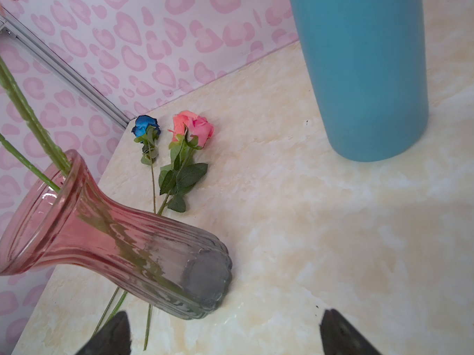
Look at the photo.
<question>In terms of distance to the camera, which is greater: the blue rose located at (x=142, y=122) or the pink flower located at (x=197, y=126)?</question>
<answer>the blue rose</answer>
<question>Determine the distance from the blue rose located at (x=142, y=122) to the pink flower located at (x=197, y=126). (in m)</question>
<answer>approx. 0.224 m</answer>
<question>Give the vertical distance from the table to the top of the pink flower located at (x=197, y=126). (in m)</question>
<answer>approx. 0.052 m</answer>
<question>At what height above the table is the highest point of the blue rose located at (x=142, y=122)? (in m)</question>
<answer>approx. 0.060 m</answer>
